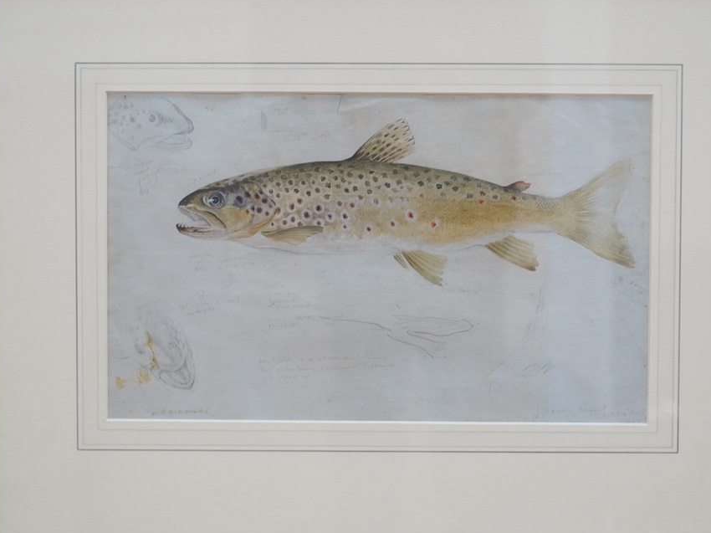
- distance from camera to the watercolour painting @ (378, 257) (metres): 0.589
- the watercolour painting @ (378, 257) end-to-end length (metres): 0.337
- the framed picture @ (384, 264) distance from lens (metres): 0.589
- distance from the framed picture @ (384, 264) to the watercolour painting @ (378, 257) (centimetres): 0.6
